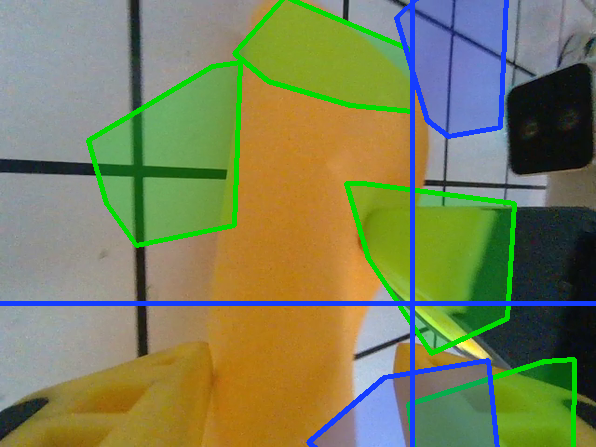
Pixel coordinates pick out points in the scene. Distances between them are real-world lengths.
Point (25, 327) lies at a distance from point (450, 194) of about 24.7 cm.
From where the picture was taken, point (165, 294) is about 13.8 cm away.
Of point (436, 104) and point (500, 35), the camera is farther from point (500, 35).
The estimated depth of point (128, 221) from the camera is 12.7 cm.
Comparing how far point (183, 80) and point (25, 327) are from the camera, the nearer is point (25, 327).
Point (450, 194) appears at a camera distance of 25.8 cm.
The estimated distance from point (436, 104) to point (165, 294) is 20.1 cm.
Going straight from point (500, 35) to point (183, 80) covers 26.8 cm.
